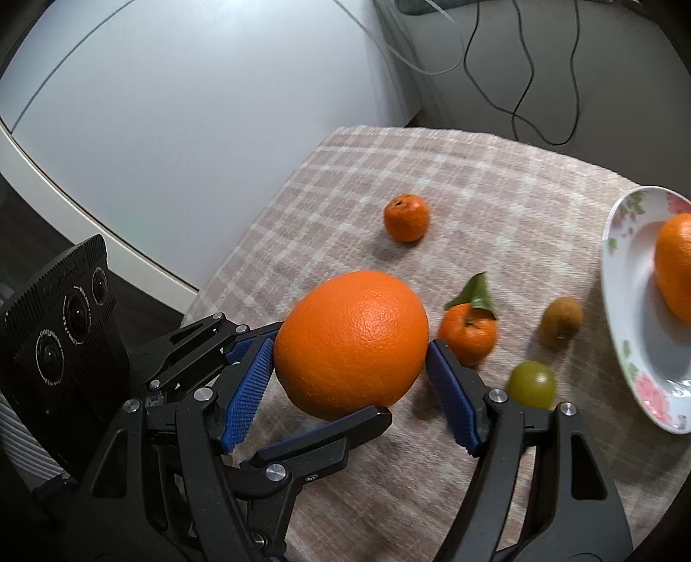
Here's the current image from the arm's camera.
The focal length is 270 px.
Q: Told to pick the object farther left in the photo, which should the robot choose: the big orange at x=352, y=341 or the leafed mandarin at x=468, y=333?
A: the big orange
Q: To slide the leafed mandarin at x=468, y=333 away from the centre of the photo, which side of it should I push, left or right?
A: left
Q: Applying a synthetic depth-of-field filter focused right near the lens, which would lose more detail, the leafed mandarin at x=468, y=333 or the small mandarin at x=406, y=217?
A: the small mandarin
Q: If you swept your eyes up from the bottom edge of the picture, which of the small mandarin at x=406, y=217 or the leafed mandarin at x=468, y=333 would you come to first?
A: the leafed mandarin
Q: If the camera faces along -z, as in OpenGL, which would have the smaller z coordinate, the leafed mandarin at x=468, y=333 or the small mandarin at x=406, y=217?
A: the small mandarin
